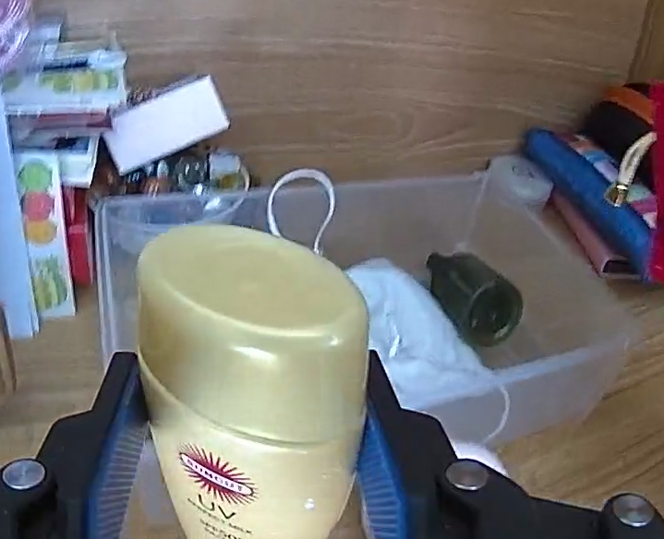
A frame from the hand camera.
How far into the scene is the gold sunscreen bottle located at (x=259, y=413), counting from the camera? about 9.6 cm
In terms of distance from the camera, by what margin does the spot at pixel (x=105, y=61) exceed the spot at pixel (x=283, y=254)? about 15.8 cm
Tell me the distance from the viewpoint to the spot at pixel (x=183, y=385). about 9.9 cm
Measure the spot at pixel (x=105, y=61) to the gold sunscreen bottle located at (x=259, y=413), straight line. about 25.2 cm
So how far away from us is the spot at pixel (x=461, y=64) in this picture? about 44.7 cm
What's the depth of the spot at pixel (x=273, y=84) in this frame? about 40.0 cm
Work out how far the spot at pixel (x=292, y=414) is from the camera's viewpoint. about 9.7 cm
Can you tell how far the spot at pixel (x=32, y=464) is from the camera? about 7.6 cm
